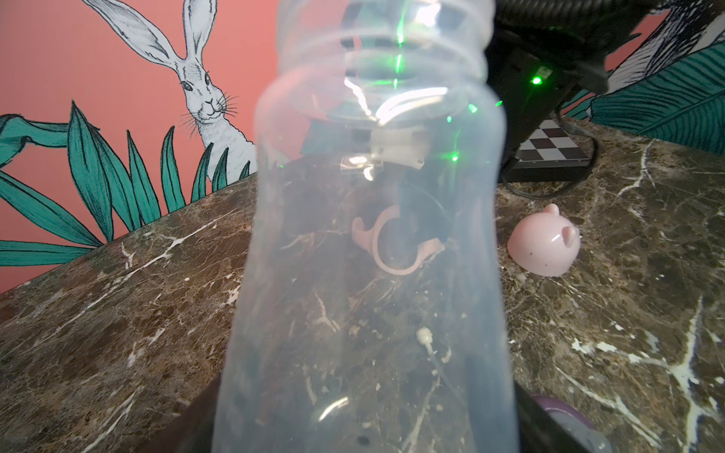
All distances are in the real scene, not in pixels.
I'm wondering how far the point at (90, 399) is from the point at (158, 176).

32.4 cm.

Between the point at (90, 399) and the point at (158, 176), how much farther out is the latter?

19.6 cm.

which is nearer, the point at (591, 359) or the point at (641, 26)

The point at (591, 359).

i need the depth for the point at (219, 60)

43.8 cm.

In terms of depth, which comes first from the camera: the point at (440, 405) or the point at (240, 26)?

The point at (440, 405).

